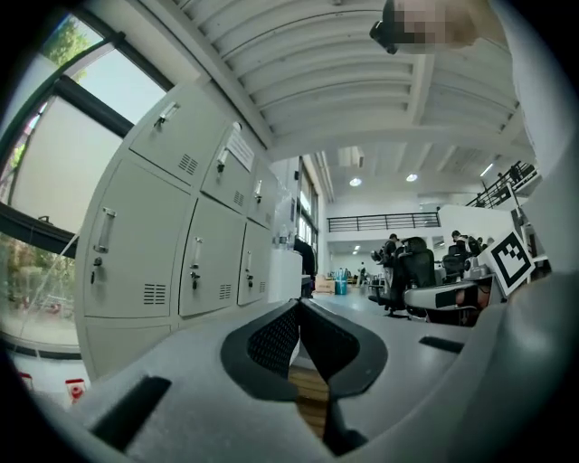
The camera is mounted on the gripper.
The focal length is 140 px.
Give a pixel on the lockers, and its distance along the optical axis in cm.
x=173, y=244, 36.2 centimeters
